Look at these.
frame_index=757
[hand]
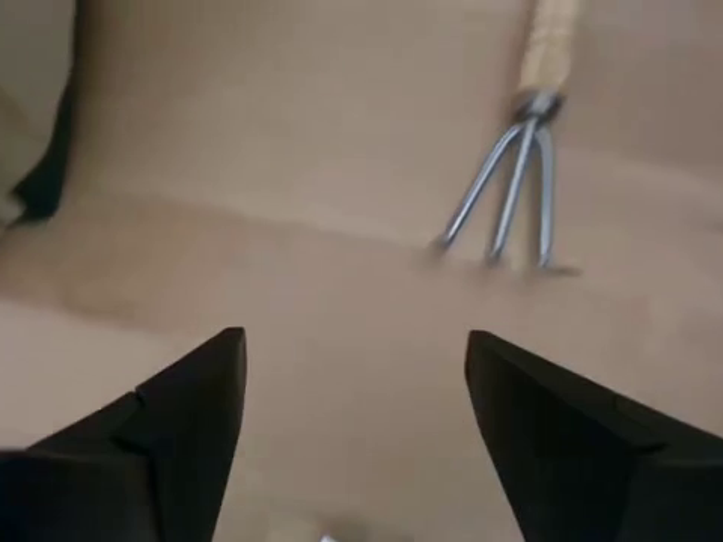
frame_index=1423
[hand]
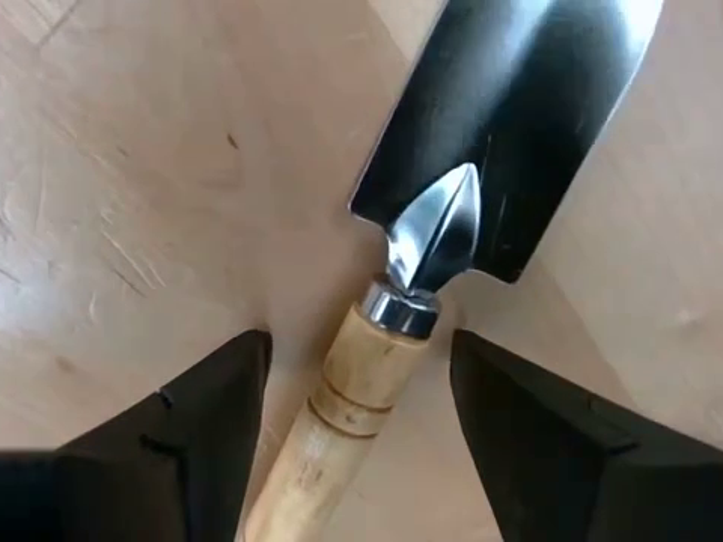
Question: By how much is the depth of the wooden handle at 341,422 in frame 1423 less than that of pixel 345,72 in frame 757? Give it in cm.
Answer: 8.4 centimeters

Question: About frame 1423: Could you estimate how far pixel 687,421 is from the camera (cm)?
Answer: 12.1 centimeters

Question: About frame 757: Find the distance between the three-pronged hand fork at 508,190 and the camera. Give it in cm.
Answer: 17.4 centimeters

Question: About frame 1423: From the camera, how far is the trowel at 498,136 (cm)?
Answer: 8.1 centimeters

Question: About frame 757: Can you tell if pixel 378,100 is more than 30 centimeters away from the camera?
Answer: no

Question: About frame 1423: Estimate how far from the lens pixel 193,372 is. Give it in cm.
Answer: 7.9 centimeters

